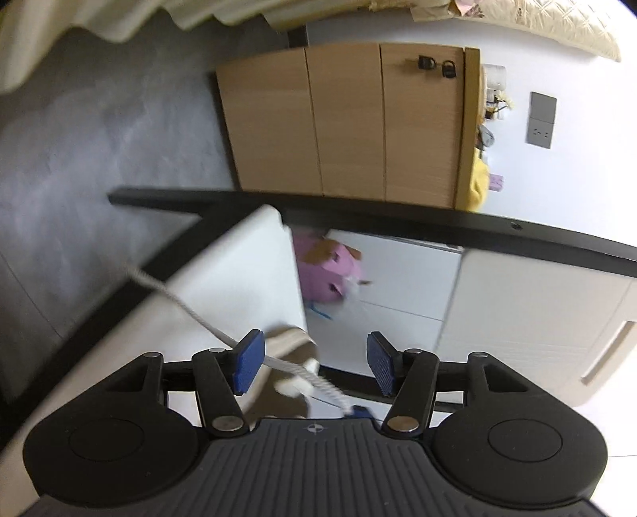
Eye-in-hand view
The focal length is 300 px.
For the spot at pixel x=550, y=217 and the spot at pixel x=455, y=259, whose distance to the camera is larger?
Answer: Probably the spot at pixel x=455, y=259.
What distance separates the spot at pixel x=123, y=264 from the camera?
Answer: About 53.3 cm from the camera.
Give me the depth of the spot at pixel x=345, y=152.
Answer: 56.9 cm from the camera.
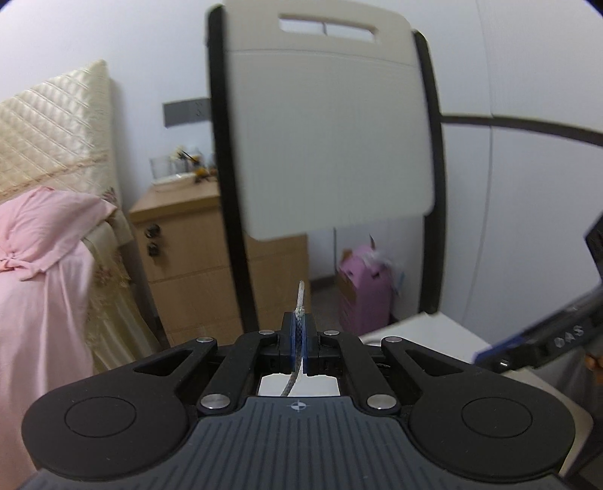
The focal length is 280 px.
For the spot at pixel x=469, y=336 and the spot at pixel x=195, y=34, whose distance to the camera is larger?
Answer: Probably the spot at pixel x=195, y=34.
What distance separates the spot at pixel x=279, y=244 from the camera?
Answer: About 68.3 cm from the camera.
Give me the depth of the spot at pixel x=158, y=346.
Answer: 76.9 cm from the camera.
